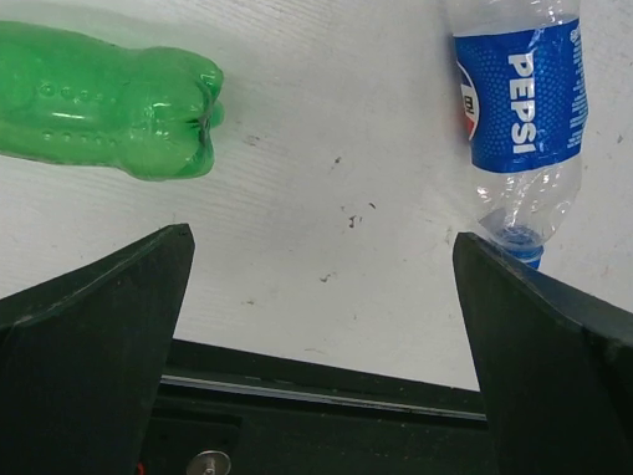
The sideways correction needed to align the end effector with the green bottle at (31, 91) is 11.6 cm left.
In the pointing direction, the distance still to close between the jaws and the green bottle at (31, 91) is 6.5 cm.
